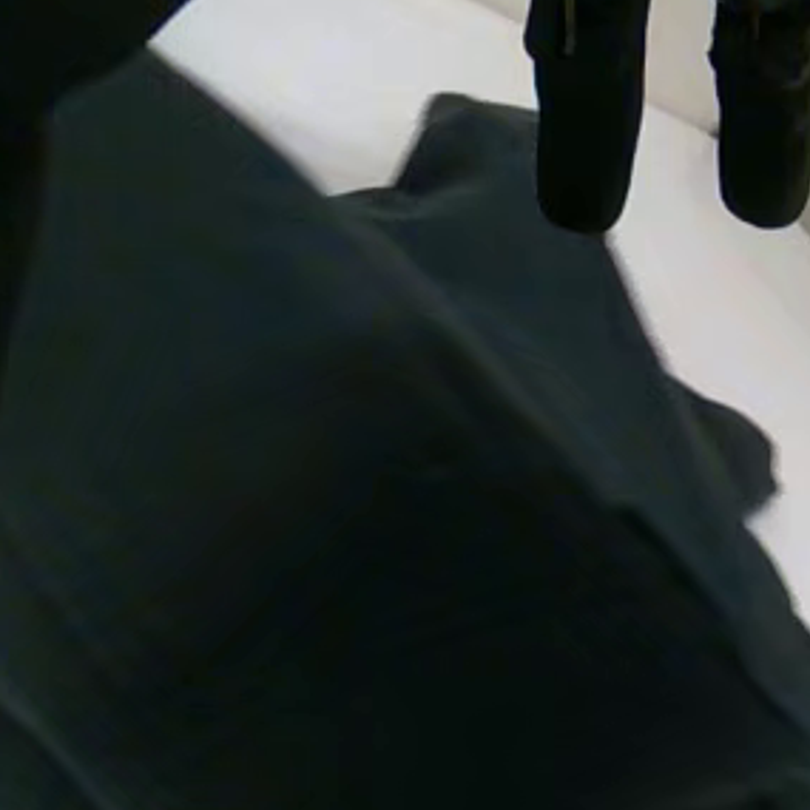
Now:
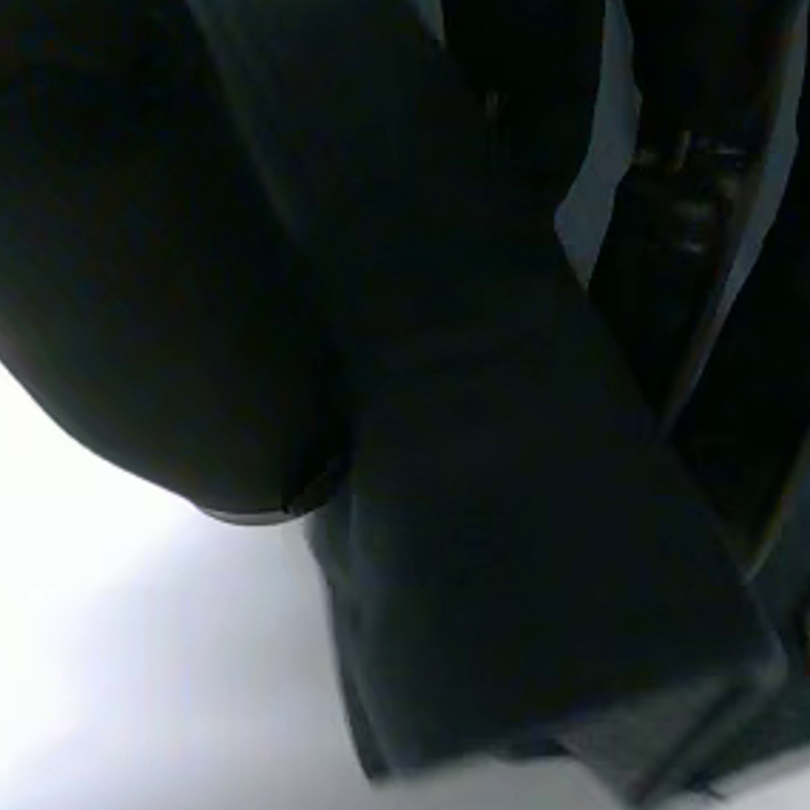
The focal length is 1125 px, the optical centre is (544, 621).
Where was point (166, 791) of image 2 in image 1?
out of view
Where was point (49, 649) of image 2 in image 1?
out of view
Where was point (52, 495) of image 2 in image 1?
out of view
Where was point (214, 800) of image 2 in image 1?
out of view
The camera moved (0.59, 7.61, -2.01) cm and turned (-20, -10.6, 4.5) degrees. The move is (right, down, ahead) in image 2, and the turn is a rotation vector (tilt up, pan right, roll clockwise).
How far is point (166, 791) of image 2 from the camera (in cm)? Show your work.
Same point in image 1: out of view, so can't triangulate
Estimated depth ≈ 17.2 cm
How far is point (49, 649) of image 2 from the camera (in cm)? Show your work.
Same point in image 1: out of view, so can't triangulate
Estimated depth ≈ 17.5 cm
